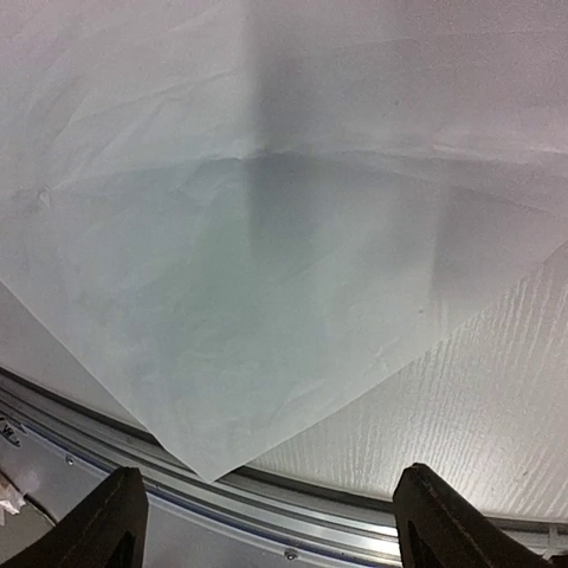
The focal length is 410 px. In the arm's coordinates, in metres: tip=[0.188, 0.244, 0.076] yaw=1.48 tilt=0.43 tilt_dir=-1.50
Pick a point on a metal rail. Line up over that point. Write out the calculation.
Metal rail: at (373, 521)
Spot straight below the gripper: (358, 319)
Gap right in the image ≈ 0.032 m
Gap up in the image ≈ -0.141 m
Image right, in the arm's axes = (cos(yaw), sin(yaw)) = (cos(1.48), sin(1.48)) = (0.091, 0.996)
Image up, in the arm's axes = (-sin(yaw), cos(yaw)) = (-0.996, 0.091)
Move = gap right · image right + gap up · image up = 0.032 · (0.091, 0.996) + (-0.141) · (-0.996, 0.091) = (0.143, 0.019) m
Target = tip + move = (0.188, 0.244) + (0.143, 0.019) = (0.331, 0.263) m
Distance to move = √(0.143² + 0.019²) = 0.144 m
Lined up before the move (within 0.02 m)? 0.144 ≥ 0.02, so no
